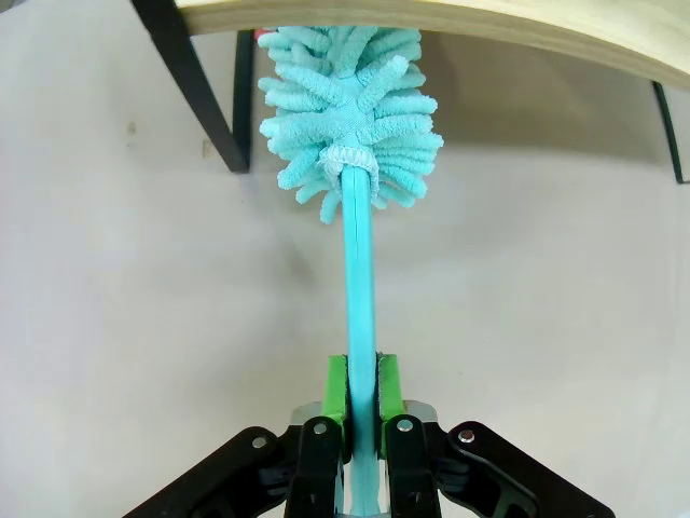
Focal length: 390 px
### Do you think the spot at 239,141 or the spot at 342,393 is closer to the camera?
the spot at 342,393

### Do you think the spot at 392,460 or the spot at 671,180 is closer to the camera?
the spot at 392,460

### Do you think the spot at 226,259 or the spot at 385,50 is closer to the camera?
the spot at 385,50

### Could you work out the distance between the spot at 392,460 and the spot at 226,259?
176 millimeters

